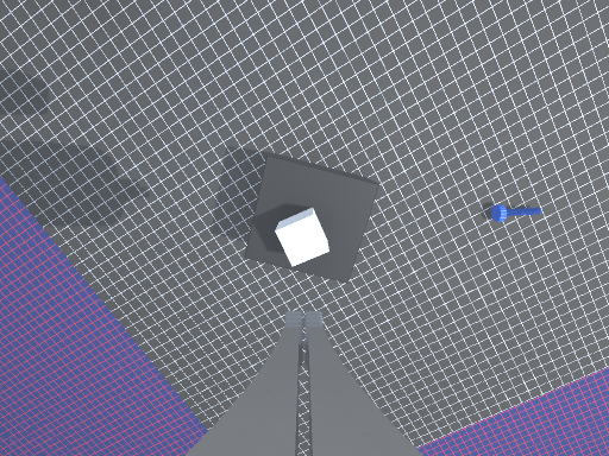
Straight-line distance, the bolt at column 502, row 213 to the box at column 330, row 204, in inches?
5.9 inches

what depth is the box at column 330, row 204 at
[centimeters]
21.5 centimeters

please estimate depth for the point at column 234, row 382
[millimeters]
317 millimeters

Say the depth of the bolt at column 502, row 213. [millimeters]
254 millimeters

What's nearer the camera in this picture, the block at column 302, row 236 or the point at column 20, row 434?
the block at column 302, row 236

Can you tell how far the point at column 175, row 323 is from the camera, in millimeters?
301 millimeters

